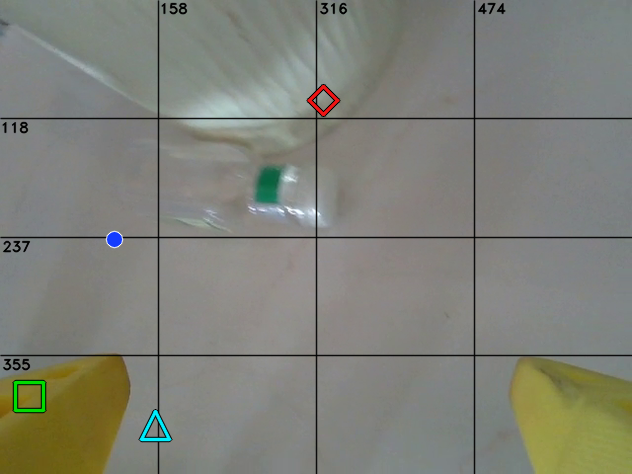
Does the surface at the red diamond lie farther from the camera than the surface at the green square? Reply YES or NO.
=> YES
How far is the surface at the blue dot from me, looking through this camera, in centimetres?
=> 36.5 cm
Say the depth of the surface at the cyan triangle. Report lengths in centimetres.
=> 29.1 cm
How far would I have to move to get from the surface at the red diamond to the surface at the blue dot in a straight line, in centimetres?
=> 23.9 cm
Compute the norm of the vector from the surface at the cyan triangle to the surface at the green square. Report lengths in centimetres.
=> 25.6 cm
